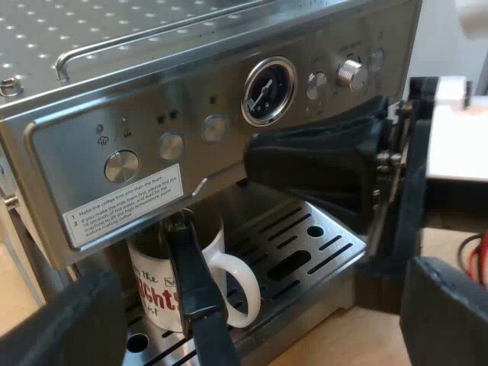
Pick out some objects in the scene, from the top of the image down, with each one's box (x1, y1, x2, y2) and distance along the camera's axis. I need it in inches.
silver espresso machine: [0, 0, 422, 366], 9.0 in
white mug: [128, 211, 261, 332], 14.4 in

